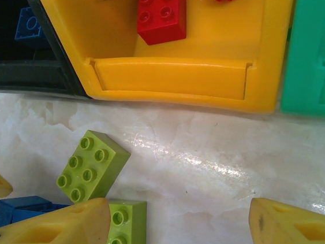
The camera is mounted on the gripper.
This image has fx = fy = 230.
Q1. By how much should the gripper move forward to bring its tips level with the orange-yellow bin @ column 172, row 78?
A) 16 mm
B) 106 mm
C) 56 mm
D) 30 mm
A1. C

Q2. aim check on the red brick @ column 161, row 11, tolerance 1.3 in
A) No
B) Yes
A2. A

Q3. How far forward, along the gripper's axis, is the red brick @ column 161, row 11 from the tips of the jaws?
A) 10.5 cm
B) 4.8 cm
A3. A

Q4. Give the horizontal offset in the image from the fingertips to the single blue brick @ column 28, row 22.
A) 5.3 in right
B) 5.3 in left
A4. B

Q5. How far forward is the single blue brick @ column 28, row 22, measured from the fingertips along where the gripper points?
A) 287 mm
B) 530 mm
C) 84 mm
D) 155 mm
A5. D

